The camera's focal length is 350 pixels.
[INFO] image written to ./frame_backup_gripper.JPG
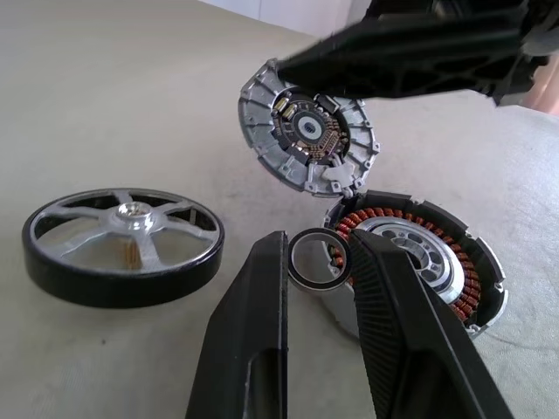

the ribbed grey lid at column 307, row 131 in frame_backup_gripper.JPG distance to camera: 0.20 m.
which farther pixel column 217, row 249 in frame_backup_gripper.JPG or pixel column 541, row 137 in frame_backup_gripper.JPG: Pixel column 541, row 137 in frame_backup_gripper.JPG.
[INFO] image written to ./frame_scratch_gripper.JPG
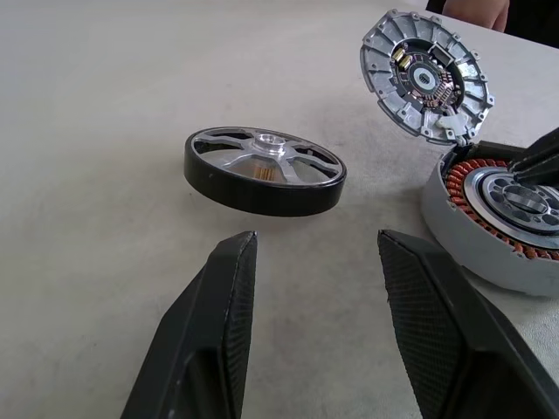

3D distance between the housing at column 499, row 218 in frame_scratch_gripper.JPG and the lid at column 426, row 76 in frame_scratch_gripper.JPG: 0.10 m.
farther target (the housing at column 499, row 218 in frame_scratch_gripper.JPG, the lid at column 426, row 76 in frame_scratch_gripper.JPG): The lid.
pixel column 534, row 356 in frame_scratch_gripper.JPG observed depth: 0.06 m.
